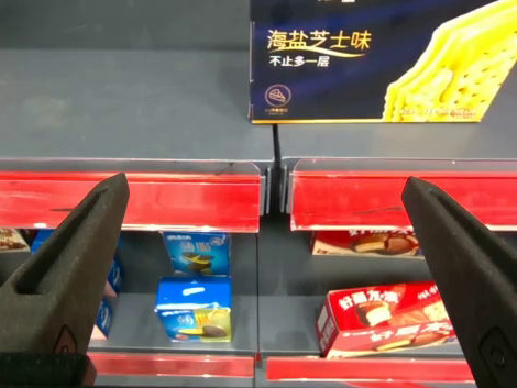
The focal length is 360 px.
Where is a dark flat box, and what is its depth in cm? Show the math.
Location: (398, 61)
Endpoints: (250, 62), (516, 62)
Size in pixels = 516 - 250 = 266 px
Real size ≈ 15.6 cm
Distance from the camera = focal length · real size / size in pixels = 360 · 15.6 / 266 = 21.1 cm
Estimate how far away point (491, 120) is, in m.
0.25
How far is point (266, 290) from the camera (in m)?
0.60
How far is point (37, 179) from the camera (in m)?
0.23
